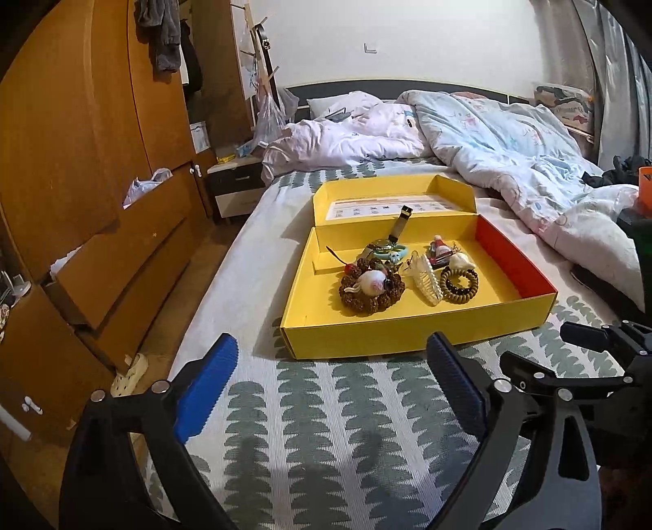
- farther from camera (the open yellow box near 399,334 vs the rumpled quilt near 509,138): The rumpled quilt
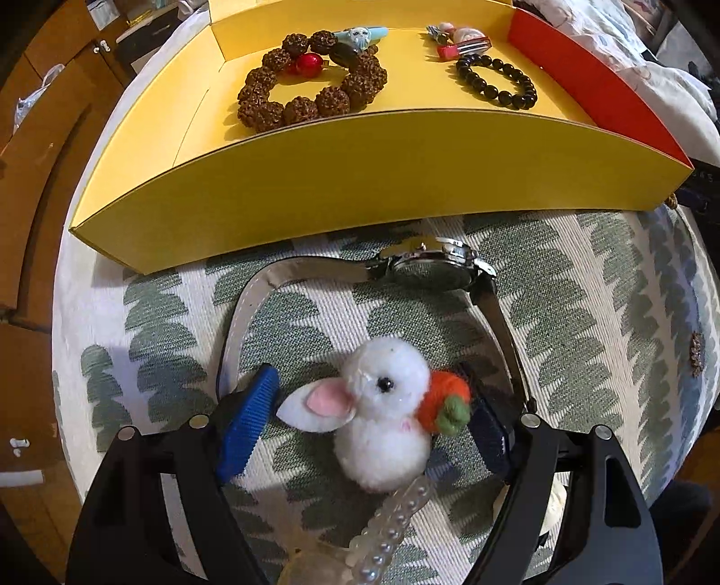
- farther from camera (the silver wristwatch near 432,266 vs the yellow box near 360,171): The silver wristwatch
